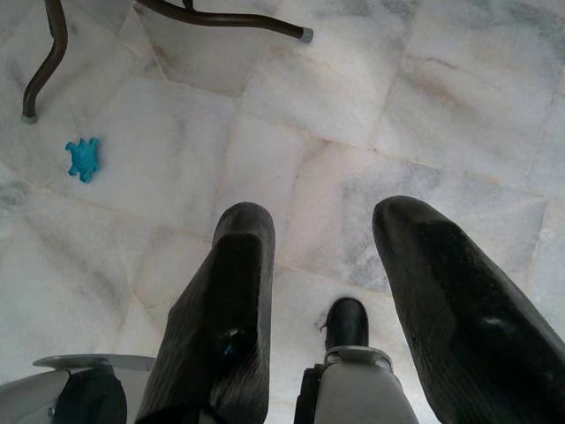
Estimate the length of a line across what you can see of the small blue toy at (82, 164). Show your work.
Real size ≈ 9.3 cm
Edges: (82, 138), (82, 181)
Size in the image = 181 - 138 = 43 px
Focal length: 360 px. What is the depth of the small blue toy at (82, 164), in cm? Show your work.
Depth = focal length · real size / size in the image = 360 · 9.3 / 43 = 77.9 cm
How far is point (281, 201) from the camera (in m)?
0.674
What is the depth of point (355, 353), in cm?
32.9
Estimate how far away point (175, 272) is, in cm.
68.3
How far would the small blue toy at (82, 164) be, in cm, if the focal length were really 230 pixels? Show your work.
Depth = focal length · real size / size in the image = 230 · 9.3 / 43 = 49.7 cm
